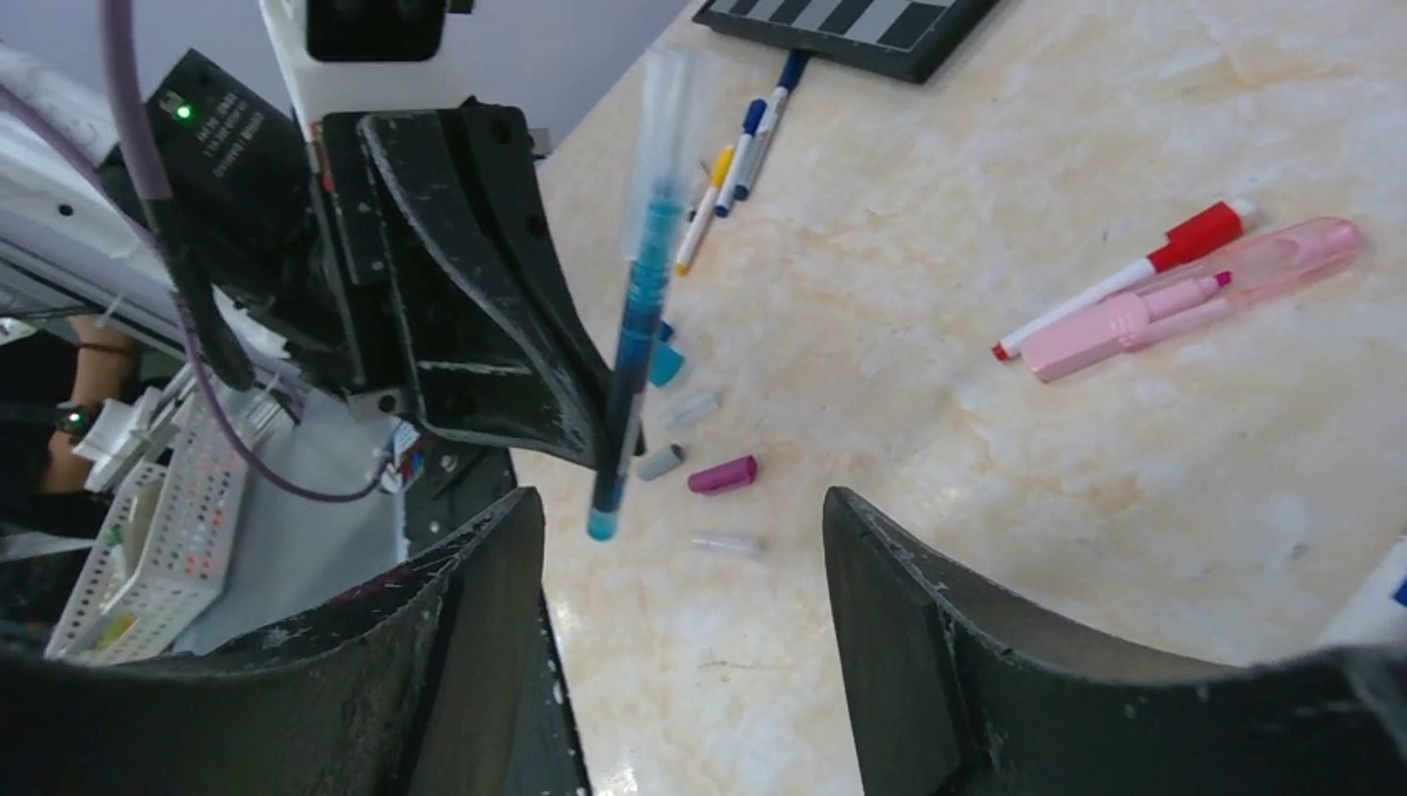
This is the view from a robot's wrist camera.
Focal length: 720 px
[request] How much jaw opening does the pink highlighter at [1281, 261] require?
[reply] 2.4 cm
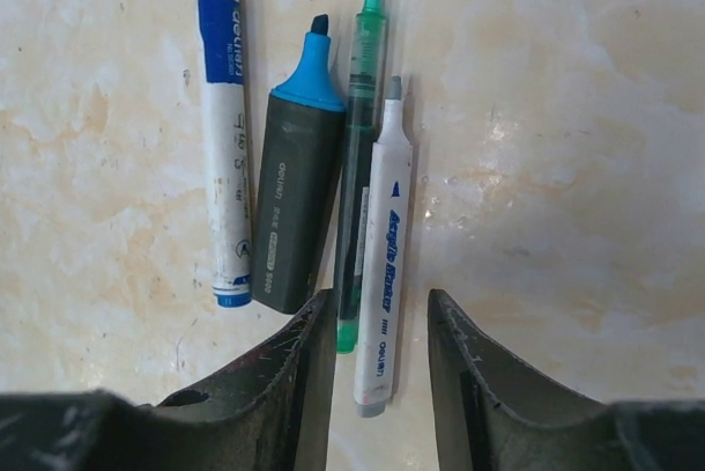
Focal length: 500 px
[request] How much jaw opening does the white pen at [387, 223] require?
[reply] 1.3 cm
